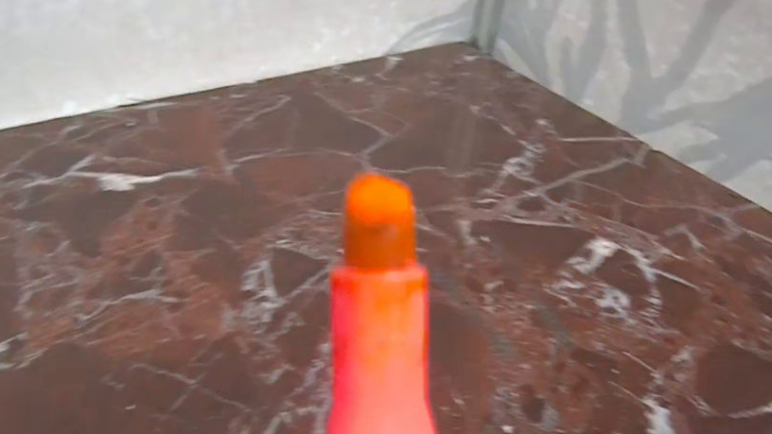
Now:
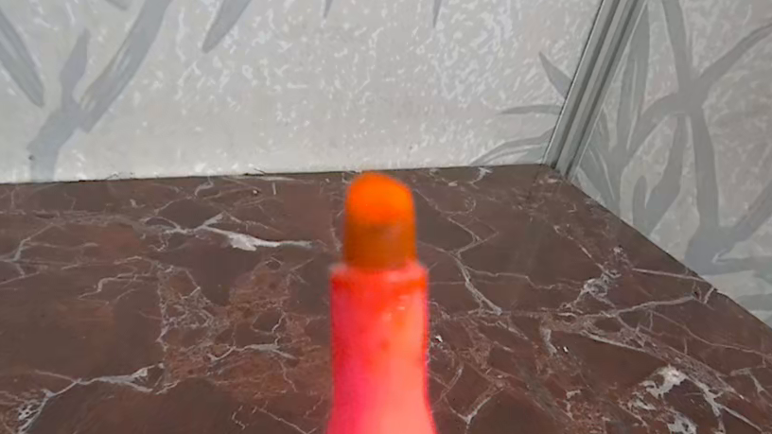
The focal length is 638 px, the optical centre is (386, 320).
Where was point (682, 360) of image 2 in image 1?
[613, 229]
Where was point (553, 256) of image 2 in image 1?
[472, 141]
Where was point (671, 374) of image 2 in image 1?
[600, 246]
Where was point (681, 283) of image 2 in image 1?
[612, 146]
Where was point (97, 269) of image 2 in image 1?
out of view
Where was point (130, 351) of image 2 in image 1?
out of view
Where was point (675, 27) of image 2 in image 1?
out of view
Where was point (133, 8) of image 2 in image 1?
out of view
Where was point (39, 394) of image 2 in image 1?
out of view
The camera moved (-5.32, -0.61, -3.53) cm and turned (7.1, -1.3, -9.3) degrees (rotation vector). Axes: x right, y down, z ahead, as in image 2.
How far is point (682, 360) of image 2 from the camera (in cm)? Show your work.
In image 1: (613, 229)
Lens distortion: small
With the camera's turn undone = (613, 229) rotated by (-7.1, 1.3, 9.3) degrees = (633, 347)
Shift in x = 633 - 682 = -49 px
Pixels from centre = 633 - 386 = 247 px
Depth = (focal length · move right - pixels from centre · move ahead) / shift = (638 · (-5.32) - 247 · (-3.53)) / (-49) = (-3394.16 - (-871.91)) / (-49) = -2522.25 / (-49) = 51.5 cm
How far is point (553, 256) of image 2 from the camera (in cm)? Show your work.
In image 1: (472, 141)
Lens distortion: small, but non-square pixels can throw off triangulation
Depth ≈ 59.7 cm
